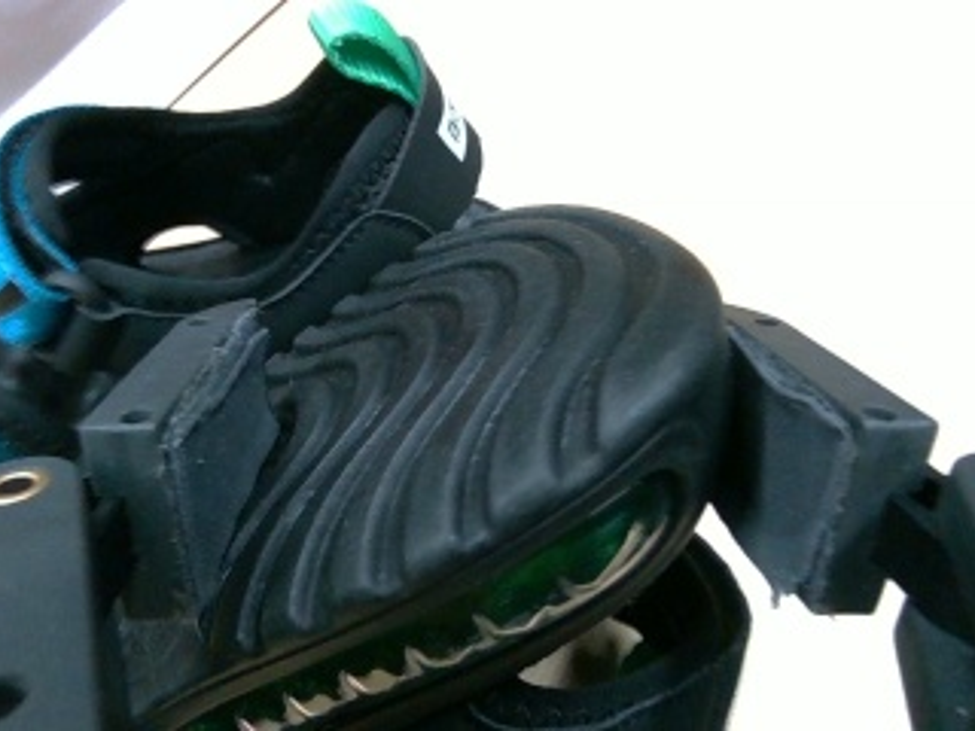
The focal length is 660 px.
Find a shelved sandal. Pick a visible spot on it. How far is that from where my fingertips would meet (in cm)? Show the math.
Where the fingertips would meet: at (462, 337), depth ≈ 10.8 cm
Shelved sandal: at (376, 558), depth ≈ 8.0 cm
Ahead = object depth - fingertip depth = 8.0 - 10.8 = -2.8 cm
Right of the fingertips ≈ -1.2 cm
Down from the fingertips ≈ 2.8 cm
Straight-line distance = √(ahead² + right² + down²) = √((-2.8)² + (-1.2)² + 2.8²) = 4.1 cm
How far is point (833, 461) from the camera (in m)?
0.073
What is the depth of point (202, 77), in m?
0.283
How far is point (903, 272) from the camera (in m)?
0.179
